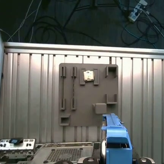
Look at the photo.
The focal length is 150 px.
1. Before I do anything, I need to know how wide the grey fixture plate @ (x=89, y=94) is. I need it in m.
0.203
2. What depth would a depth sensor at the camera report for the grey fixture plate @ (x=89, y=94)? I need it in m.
0.527
